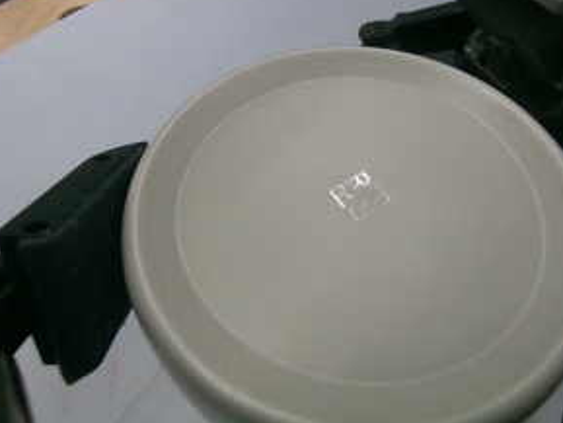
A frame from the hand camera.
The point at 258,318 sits 3 inches from the camera.
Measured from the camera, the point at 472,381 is 2 inches away.
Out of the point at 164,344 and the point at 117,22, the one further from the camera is the point at 117,22.
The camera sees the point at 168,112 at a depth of 14 inches.
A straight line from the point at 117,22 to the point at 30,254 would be 17 inches long.
